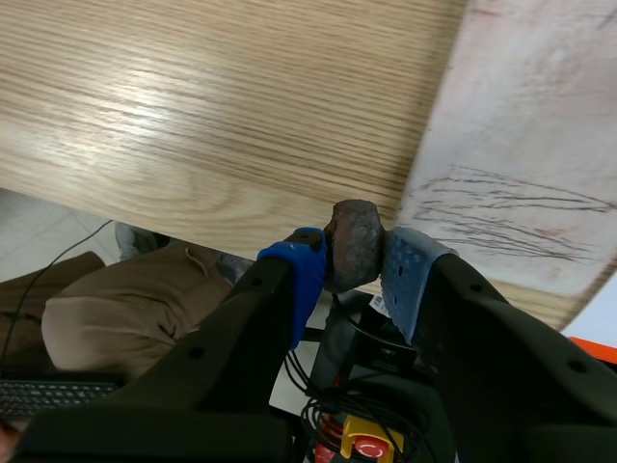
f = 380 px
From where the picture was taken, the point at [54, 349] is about 0.402 meters away.
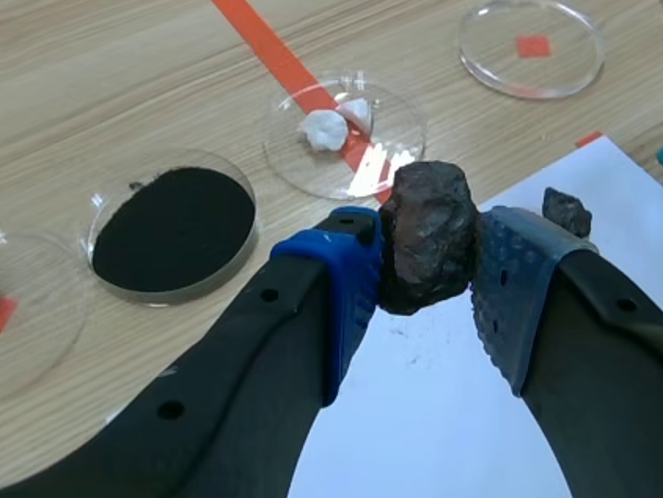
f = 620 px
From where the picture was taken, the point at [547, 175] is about 0.318 meters away.
